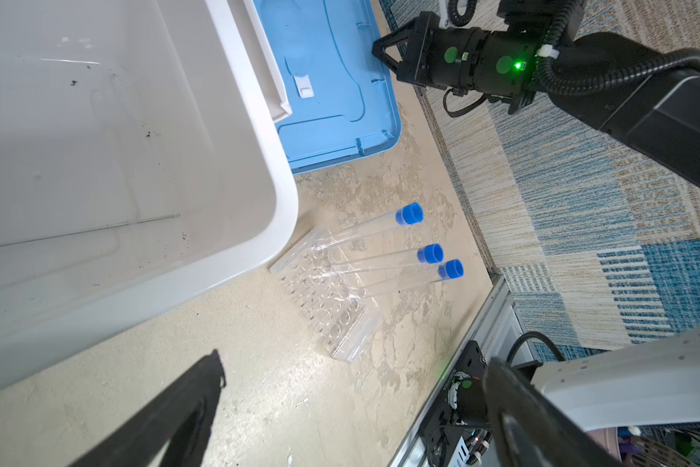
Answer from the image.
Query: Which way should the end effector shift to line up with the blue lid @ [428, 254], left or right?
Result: Right
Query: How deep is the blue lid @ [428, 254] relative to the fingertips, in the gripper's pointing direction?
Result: 13.3 cm
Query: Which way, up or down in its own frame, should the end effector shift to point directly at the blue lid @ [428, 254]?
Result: Down
